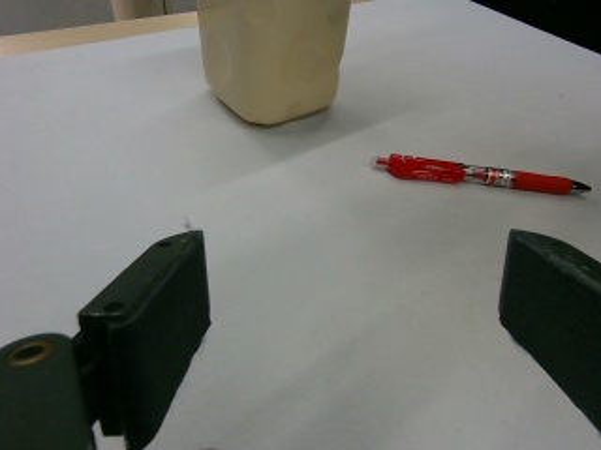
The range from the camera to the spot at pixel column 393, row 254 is 22.1 cm.
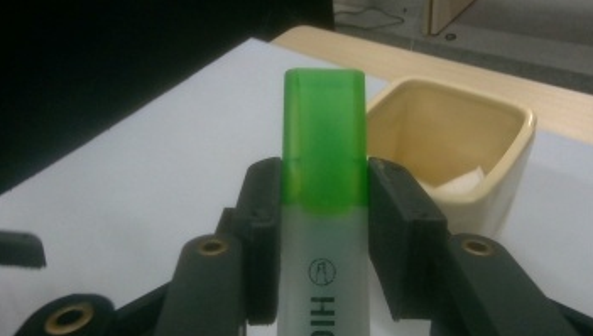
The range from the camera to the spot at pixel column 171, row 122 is 43.9 cm.
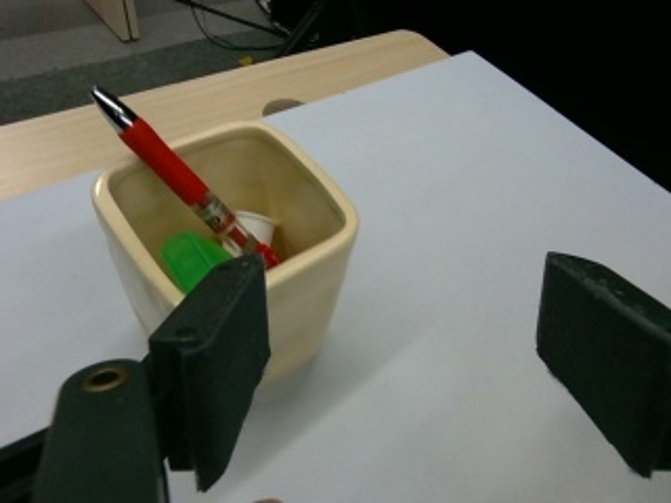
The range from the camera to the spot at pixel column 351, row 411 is 25.0 cm.
